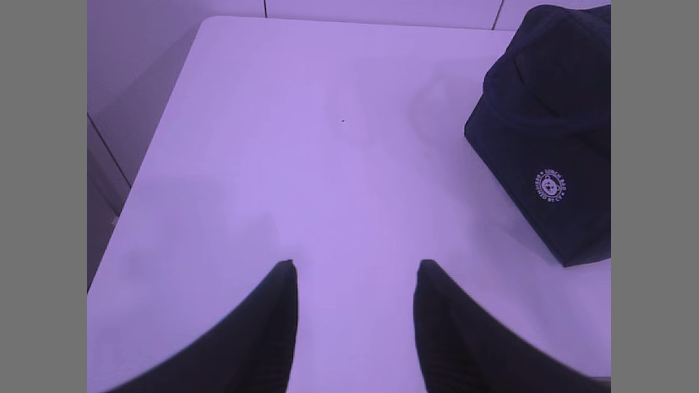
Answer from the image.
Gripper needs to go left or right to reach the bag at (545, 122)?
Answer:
Right, judging by the image.
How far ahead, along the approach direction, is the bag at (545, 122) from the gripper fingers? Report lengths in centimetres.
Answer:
24.1 centimetres more.
